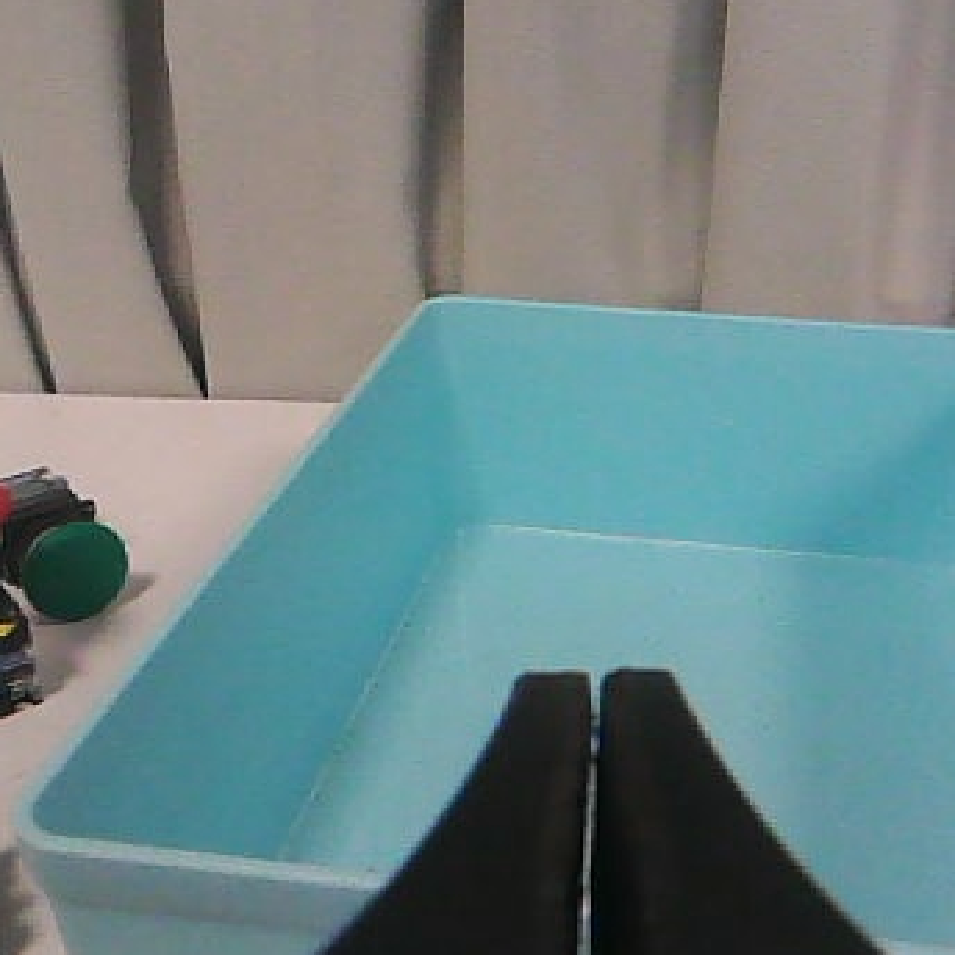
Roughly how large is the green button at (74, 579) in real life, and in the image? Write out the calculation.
Real size ≈ 3.7 cm
Edge pixels: (74, 523), (74, 620)
Size in the image = 620 − 523 = 97 px
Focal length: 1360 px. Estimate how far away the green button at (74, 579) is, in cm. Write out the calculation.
Distance from the camera = focal length × real size ÷ size in the image = 1360 × 3.7 ÷ 97 = 51.9 cm
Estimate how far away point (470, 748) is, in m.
0.444
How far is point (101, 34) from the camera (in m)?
0.596
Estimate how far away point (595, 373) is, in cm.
53.6
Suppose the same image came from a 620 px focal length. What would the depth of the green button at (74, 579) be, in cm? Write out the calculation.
Distance from the camera = focal length × real size ÷ size in the image = 620 × 3.7 ÷ 97 = 23.6 cm
